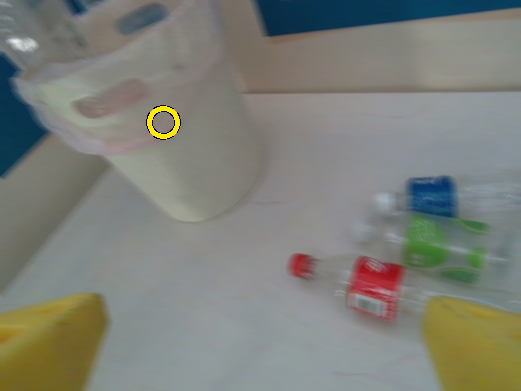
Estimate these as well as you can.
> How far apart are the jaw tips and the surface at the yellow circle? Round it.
The gap is 33 cm.
